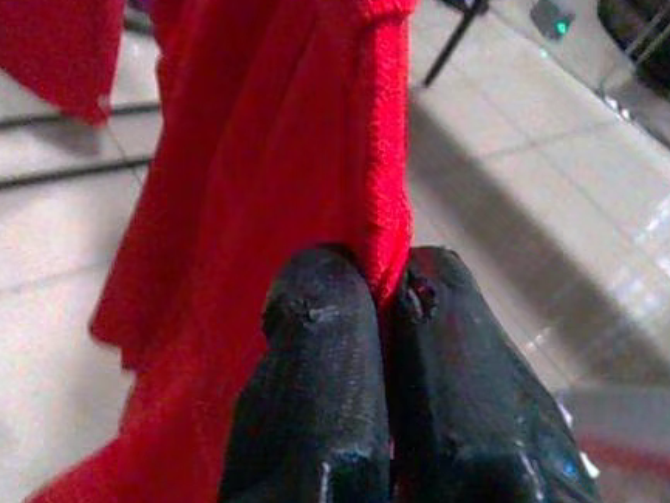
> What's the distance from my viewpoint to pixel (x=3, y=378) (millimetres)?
It's roughly 834 mm from the lens.
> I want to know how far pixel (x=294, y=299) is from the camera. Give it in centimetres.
Looks like 7.3 cm.
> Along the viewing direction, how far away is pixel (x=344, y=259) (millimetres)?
Depth: 80 mm.
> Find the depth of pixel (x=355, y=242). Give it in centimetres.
The depth is 8.4 cm.
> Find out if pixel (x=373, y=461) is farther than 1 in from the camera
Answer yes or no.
yes
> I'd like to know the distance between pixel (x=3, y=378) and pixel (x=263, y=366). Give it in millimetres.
The distance is about 895 mm.
